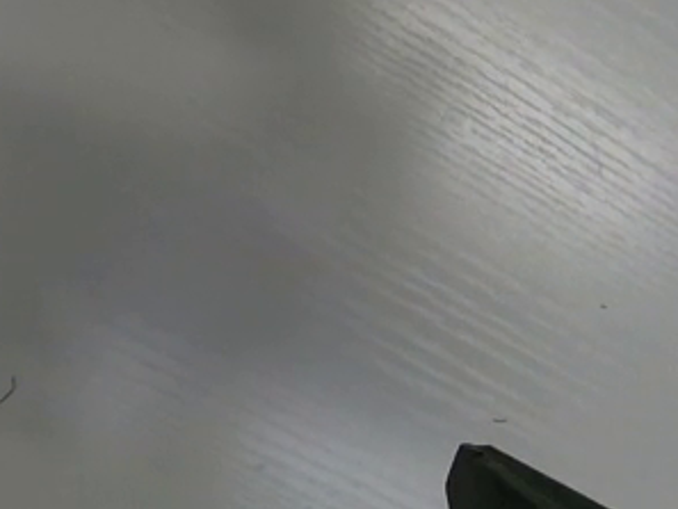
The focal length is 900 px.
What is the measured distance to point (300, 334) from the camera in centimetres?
24.0

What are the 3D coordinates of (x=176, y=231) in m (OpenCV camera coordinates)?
(-0.042, -0.006, 0.232)

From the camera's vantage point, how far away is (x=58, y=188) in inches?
8.97

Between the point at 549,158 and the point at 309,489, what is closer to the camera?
the point at 549,158

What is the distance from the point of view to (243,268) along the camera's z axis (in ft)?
0.771

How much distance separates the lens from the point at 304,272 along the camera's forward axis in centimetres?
23.6

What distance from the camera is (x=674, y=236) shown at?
0.778ft

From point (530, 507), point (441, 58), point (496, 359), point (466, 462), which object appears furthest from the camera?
point (496, 359)

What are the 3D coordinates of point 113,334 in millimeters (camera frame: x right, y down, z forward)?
(-61, 22, 239)

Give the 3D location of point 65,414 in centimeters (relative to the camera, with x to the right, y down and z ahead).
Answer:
(-7.7, 4.5, 24.4)

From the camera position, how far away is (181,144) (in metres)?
0.226

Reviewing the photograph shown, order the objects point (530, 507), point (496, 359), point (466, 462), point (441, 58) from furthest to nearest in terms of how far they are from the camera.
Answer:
1. point (496, 359)
2. point (441, 58)
3. point (466, 462)
4. point (530, 507)

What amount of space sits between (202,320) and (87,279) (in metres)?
0.033

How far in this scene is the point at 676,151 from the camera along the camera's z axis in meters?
0.232

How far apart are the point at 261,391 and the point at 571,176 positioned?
9.6cm

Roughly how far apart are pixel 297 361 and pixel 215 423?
30mm

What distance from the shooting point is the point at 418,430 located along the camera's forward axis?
0.249 m

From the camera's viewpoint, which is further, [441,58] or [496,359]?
[496,359]

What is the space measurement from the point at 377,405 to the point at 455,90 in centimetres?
8.4

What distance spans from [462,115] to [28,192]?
0.111 meters

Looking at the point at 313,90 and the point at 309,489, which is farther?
the point at 309,489

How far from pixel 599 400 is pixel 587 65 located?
87mm

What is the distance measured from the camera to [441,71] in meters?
0.225
